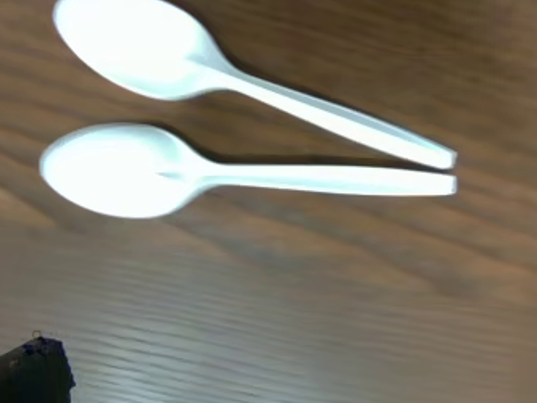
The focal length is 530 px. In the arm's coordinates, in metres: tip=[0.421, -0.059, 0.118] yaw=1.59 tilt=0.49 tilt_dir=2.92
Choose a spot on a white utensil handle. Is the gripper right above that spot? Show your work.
White utensil handle: at (313, 179)
Where the gripper would land: (267, 268)
Error right in the picture ≈ 0.020 m
Error up in the picture ≈ 0.038 m
Picture right, in the arm's axes = (cos(yaw), sin(yaw)) = (cos(1.59), sin(1.59)) = (-0.019, 1.000)
Picture up, in the arm's axes = (-sin(yaw), cos(yaw)) = (-1.000, -0.019)
Move = error right × picture right + error up × picture up = 0.020 × (-0.019, 1.000) + 0.038 × (-1.000, -0.019) = (-0.038, 0.019) m
New position = tip + move = (0.421, -0.059) + (-0.038, 0.019) = (0.383, -0.040) m
Length of the move = √((-0.038)² + 0.019²) = 0.042 m
Lined up (within 0.02 m)? 0.042 ≥ 0.02, so no
